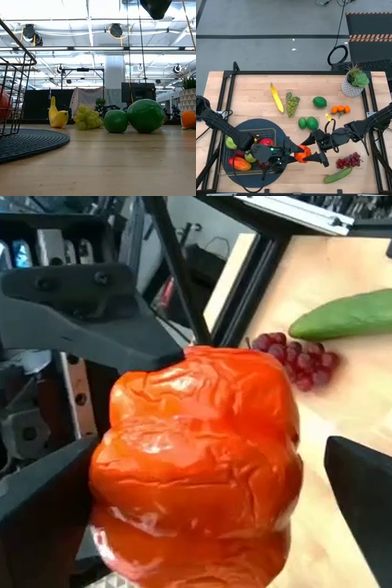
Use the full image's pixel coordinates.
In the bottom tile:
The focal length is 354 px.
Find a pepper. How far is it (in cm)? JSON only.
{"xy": [199, 469], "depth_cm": 8.1}
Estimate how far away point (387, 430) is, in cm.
29.7
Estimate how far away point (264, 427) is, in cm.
9.0
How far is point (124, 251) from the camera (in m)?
1.133
